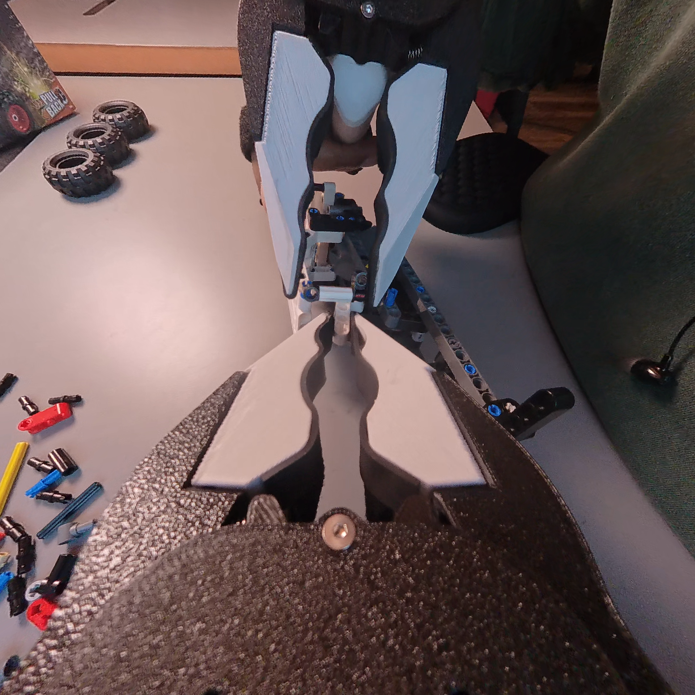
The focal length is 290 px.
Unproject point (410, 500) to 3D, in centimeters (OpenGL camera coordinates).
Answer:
(1.3, -3.2, -6.1)

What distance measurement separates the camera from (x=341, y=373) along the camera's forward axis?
0.204m

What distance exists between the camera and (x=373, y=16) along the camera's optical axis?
113 mm

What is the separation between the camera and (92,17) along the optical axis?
49.6 cm

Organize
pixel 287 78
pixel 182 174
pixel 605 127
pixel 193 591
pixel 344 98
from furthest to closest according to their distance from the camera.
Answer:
pixel 182 174
pixel 605 127
pixel 344 98
pixel 287 78
pixel 193 591

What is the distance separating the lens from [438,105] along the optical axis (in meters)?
0.123

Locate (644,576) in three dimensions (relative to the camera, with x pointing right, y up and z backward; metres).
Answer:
(0.151, -0.117, -0.149)

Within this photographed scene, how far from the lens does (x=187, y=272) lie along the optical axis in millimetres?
250

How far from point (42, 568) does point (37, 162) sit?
1.368 ft

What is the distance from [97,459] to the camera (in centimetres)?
17.2

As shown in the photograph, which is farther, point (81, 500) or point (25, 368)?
point (25, 368)

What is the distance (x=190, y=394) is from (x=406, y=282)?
15.7 cm

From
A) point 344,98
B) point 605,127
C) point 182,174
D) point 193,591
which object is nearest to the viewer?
point 193,591

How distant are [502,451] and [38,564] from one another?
222 millimetres

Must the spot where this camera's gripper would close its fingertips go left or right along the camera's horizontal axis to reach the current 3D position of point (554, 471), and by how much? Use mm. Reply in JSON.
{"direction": "right", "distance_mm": 124}

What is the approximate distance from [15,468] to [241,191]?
0.941 feet

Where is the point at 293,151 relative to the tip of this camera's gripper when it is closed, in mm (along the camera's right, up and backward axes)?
(-23, 67, 32)

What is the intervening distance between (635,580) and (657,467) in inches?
2.35

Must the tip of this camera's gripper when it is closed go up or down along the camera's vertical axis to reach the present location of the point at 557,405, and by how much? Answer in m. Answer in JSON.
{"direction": "down", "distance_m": 0.033}

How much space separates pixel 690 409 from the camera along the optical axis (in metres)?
0.150

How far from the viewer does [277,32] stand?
0.114 metres

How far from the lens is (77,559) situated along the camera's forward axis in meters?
0.146

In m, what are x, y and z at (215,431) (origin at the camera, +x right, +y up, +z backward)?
(-0.034, -0.022, -0.076)

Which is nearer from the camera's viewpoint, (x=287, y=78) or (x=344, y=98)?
(x=287, y=78)

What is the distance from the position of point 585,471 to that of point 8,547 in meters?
0.317

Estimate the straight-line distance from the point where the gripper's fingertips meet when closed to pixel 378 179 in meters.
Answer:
0.253

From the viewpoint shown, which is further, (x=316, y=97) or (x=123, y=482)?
(x=123, y=482)
